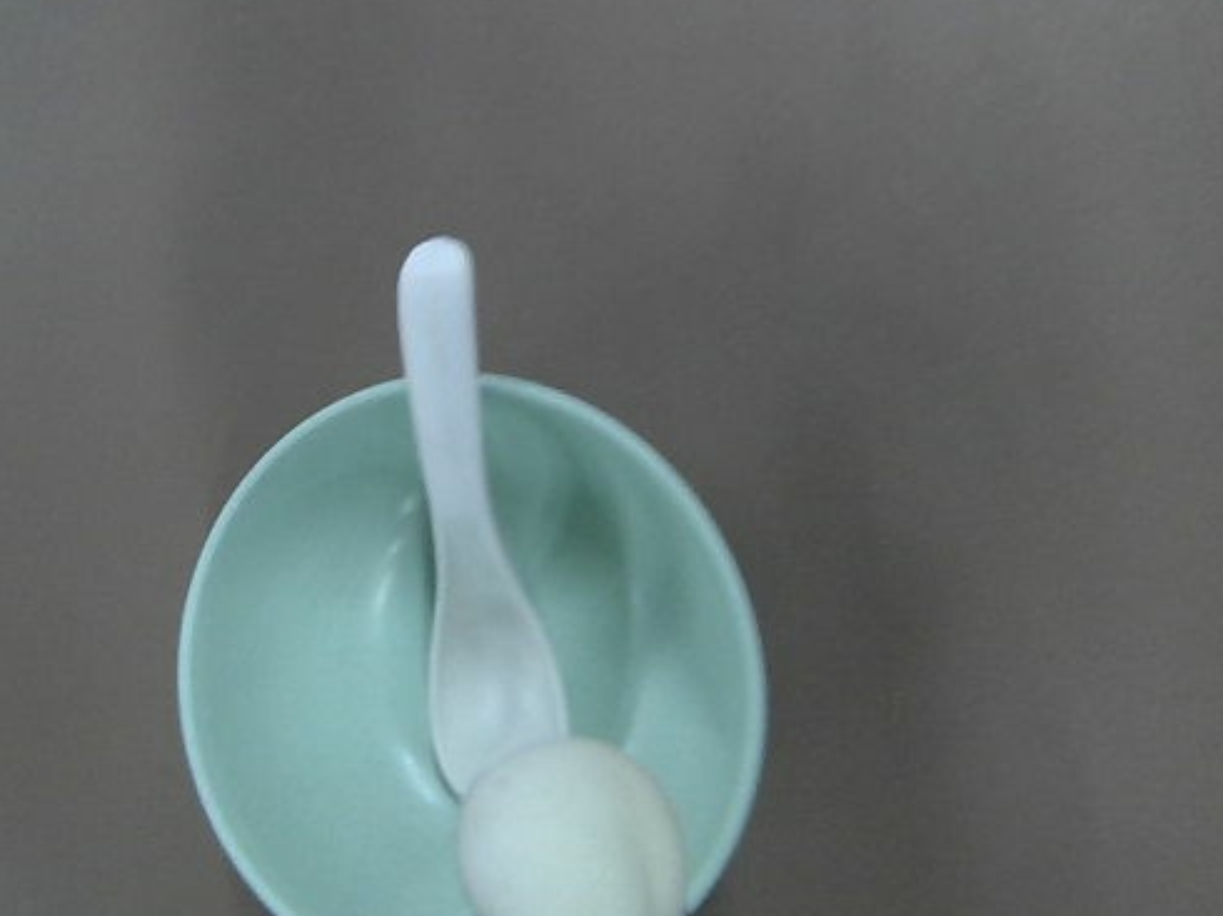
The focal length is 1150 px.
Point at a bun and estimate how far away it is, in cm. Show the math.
Pixel: (570, 839)
Edges: (460, 831), (677, 831)
Size in pixels = 677 − 460 = 217 px
Physical size ≈ 3.3 cm
Distance from the camera = focal length × physical size / size in pixels = 1150 × 3.3 / 217 = 17.5 cm
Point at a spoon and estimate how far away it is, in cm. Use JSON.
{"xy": [472, 552], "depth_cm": 28.2}
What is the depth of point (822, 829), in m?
0.279
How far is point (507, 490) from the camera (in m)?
0.298
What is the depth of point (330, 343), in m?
0.336
